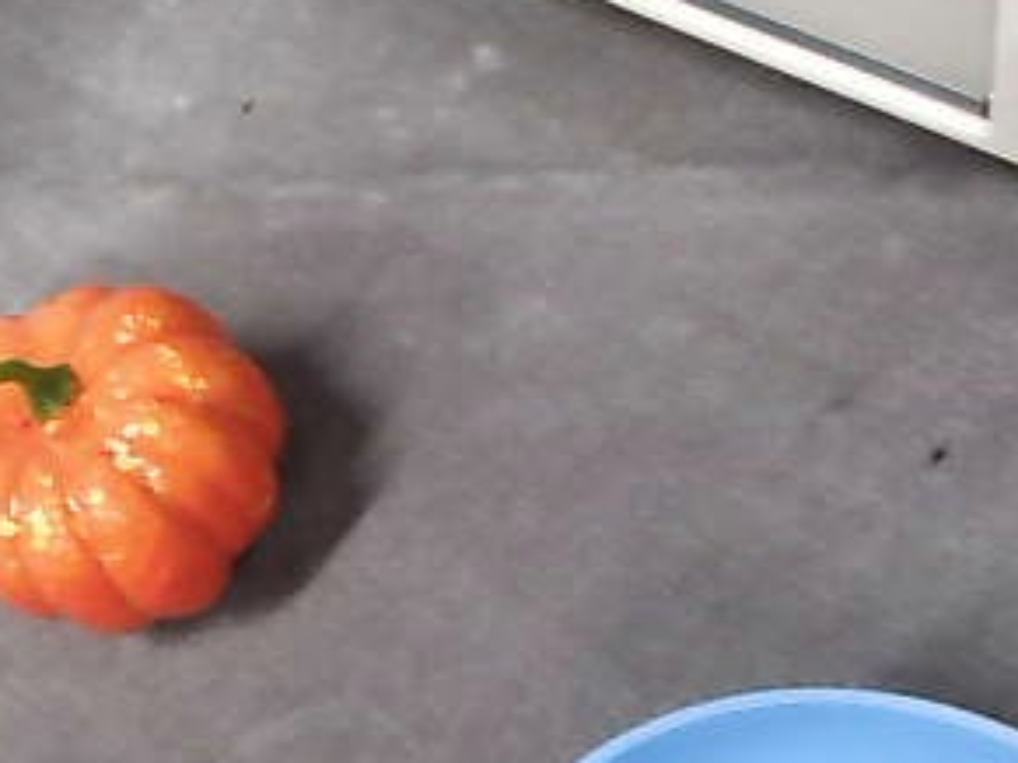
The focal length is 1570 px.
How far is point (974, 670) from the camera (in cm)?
31.6
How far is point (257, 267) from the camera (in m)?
0.419
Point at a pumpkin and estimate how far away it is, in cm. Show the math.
Position in the image: (103, 449)
Endpoints: (73, 616), (135, 290)
Span in pixels = sqrt((135 - 73)^2 + (616 - 290)^2) = 332 px
Actual span ≈ 7.6 cm
Distance = focal length * actual span / span in pixels = 1570 * 7.6 / 332 = 35.9 cm
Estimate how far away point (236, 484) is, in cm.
35.1
